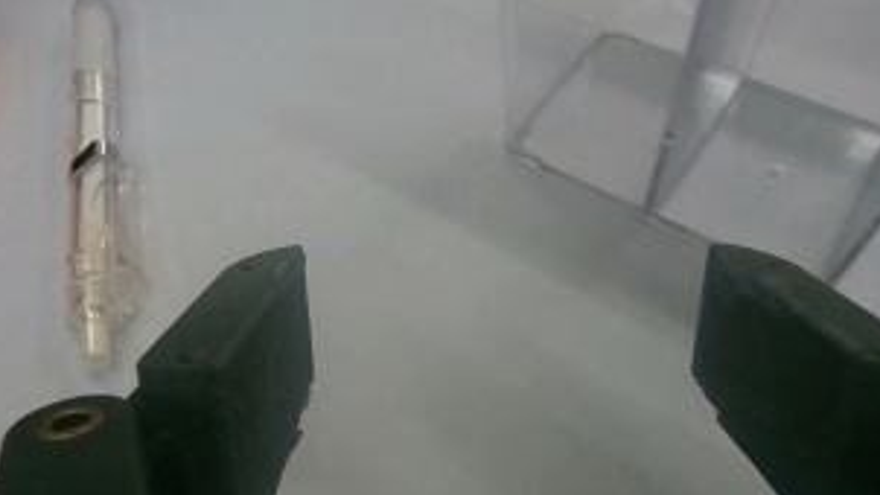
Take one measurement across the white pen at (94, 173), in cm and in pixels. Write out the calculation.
Actual span ≈ 1.4 cm
Opposite edges: (71, 173), (126, 173)
Span in the image = 126 - 71 = 55 px
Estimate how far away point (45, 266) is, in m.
0.157
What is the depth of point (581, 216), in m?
0.154
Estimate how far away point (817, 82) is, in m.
0.172
